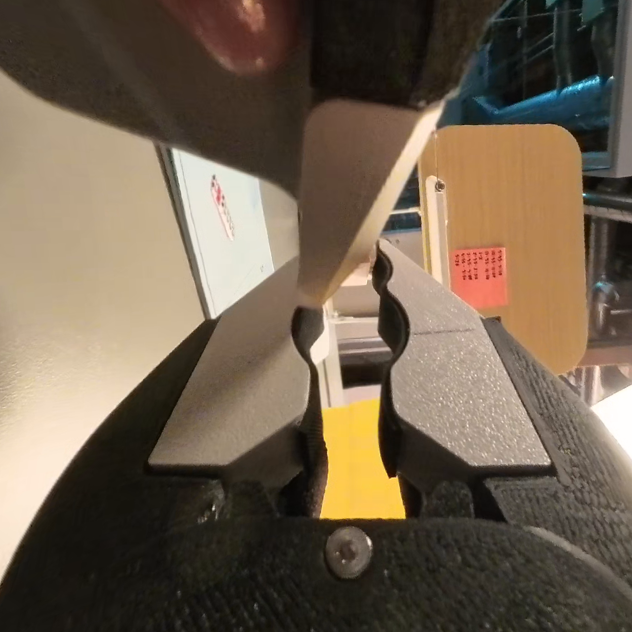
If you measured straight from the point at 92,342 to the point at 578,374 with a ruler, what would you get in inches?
164.6 inches
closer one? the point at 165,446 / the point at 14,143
The point at 165,446
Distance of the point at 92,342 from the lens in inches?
4.9 inches
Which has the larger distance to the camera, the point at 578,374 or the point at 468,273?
The point at 578,374
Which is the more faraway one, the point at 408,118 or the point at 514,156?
The point at 514,156
